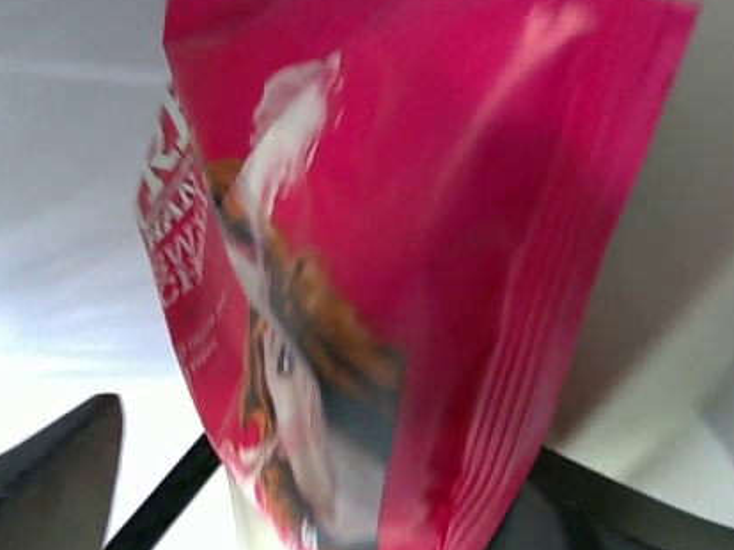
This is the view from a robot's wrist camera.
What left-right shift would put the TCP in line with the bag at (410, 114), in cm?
right: 1.9
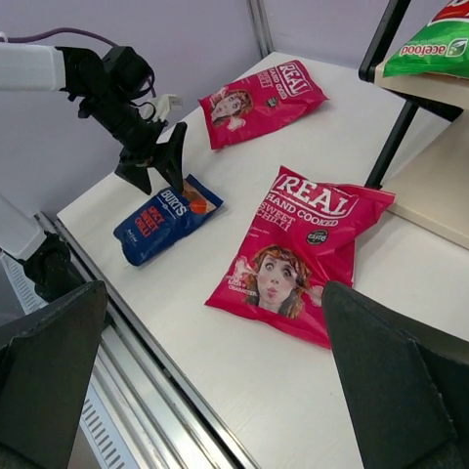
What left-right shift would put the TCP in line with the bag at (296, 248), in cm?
right: 11.7
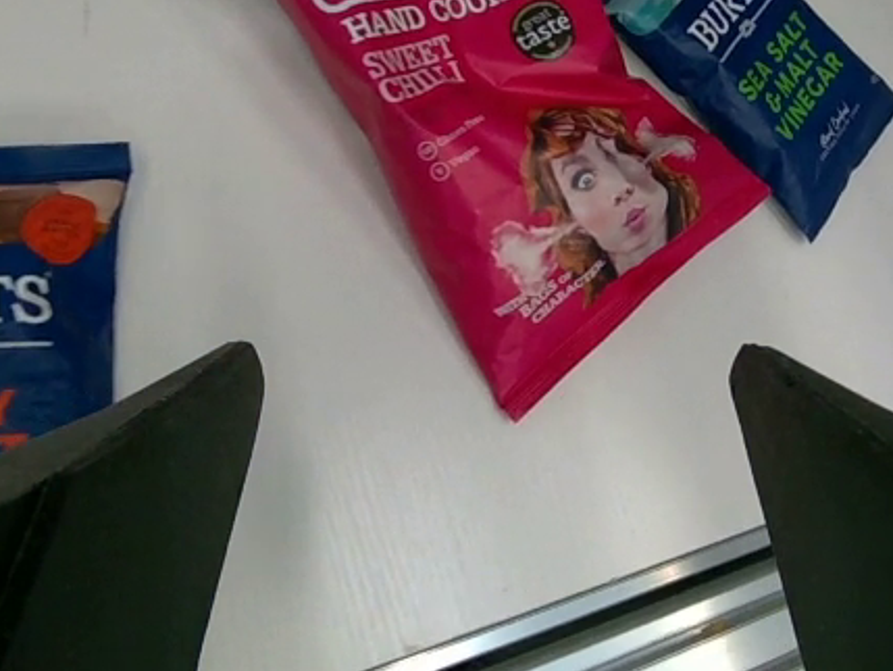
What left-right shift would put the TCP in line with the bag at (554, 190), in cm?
right: 2.0
